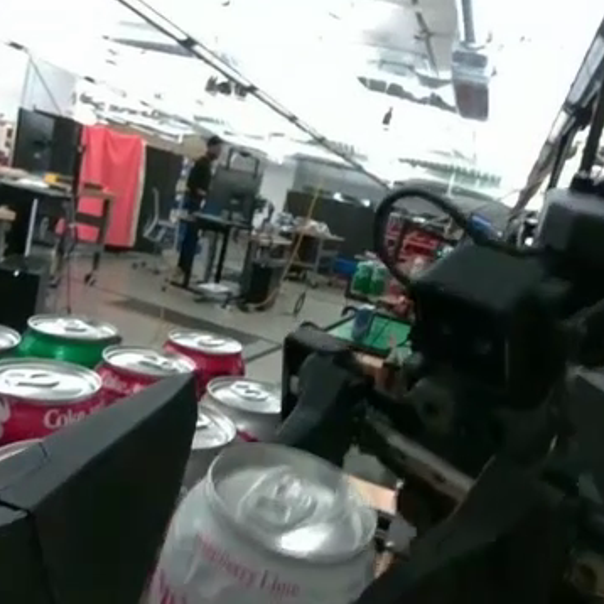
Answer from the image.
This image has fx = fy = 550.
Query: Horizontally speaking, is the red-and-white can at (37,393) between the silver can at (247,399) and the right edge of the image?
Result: No.
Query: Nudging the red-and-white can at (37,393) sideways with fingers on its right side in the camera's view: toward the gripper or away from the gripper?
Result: Away from the gripper.
